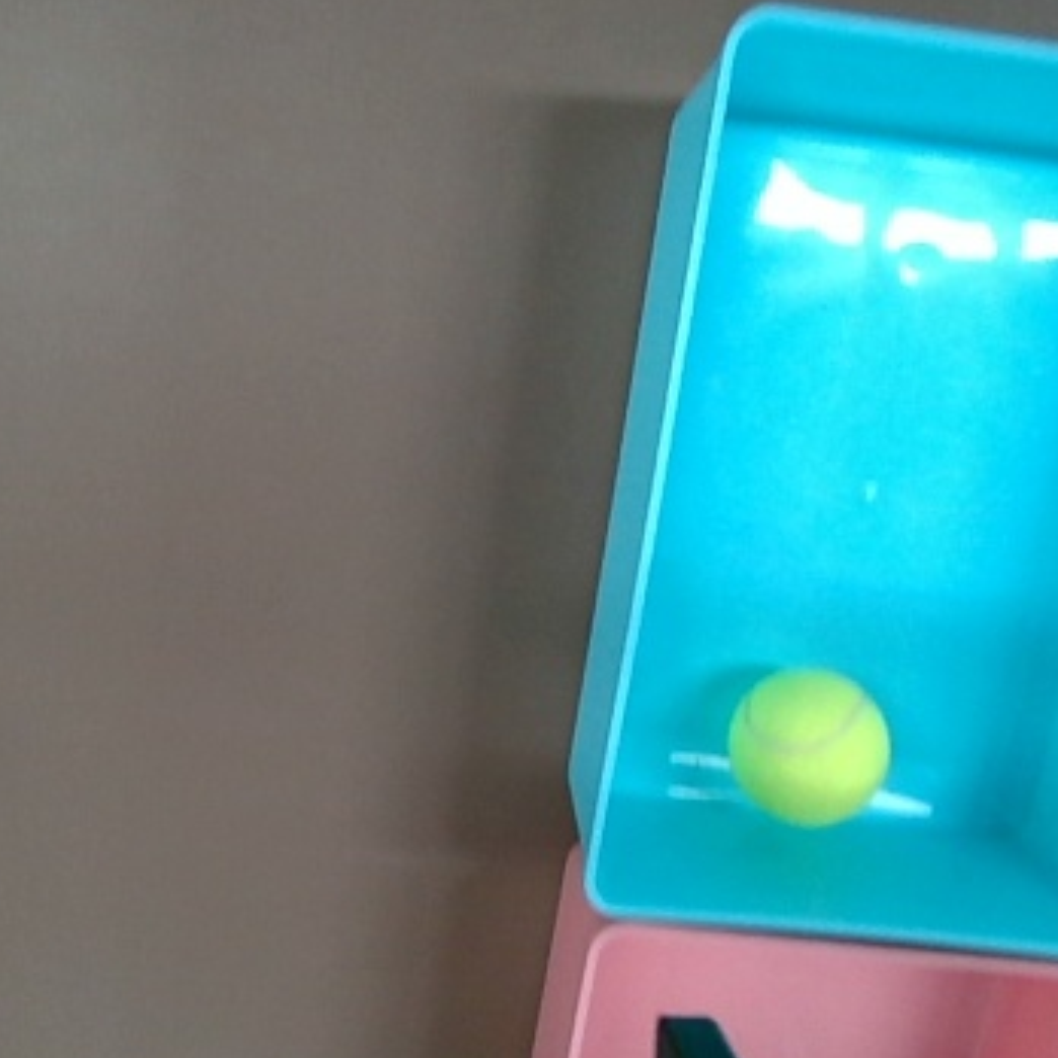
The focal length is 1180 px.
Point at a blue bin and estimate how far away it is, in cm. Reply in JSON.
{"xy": [992, 378], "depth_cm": 50.2}
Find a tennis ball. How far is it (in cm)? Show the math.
Location: (810, 731)
Edges: (731, 747), (889, 747)
Size in the image = 889 − 731 = 158 px
True size ≈ 6.3 cm
Depth = focal length × true size / size in the image = 1180 × 6.3 / 158 = 47.1 cm
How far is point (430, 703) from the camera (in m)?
0.529
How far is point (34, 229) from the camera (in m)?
0.476
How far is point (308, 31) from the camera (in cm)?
46.1
